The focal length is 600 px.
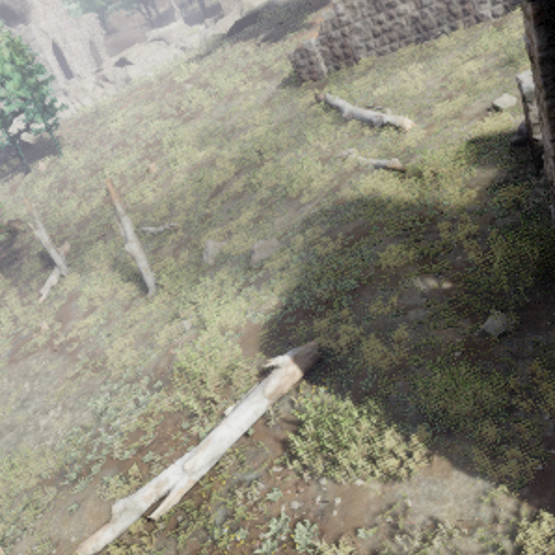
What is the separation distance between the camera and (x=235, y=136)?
86.5 ft

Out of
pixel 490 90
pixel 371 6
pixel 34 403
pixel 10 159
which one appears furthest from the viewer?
pixel 10 159

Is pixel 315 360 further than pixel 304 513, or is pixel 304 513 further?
pixel 315 360

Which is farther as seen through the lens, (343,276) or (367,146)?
(367,146)

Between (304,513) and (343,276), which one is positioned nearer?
(304,513)

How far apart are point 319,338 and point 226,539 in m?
4.16

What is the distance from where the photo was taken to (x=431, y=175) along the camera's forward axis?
606 inches

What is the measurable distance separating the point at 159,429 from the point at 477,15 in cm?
1953

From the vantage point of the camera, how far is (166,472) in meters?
10.3

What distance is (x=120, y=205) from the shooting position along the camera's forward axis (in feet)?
57.1

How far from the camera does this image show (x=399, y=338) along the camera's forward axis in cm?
1105

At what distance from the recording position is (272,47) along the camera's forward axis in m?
33.0

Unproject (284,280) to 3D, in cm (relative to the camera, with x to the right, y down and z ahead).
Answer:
(11, 9, 1379)

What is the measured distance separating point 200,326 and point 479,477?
7644 millimetres

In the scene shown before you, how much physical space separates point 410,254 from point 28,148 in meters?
39.8

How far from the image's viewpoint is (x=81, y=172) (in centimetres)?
3335

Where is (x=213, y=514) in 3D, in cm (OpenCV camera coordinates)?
(-110, 397, 974)

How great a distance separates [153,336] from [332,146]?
9.77 m

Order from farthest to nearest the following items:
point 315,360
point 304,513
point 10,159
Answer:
1. point 10,159
2. point 315,360
3. point 304,513

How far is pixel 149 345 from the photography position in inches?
617

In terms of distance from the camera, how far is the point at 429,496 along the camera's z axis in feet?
28.4

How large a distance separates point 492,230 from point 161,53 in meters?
48.5

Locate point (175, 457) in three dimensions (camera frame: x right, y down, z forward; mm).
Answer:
(-1954, 3422, 11083)
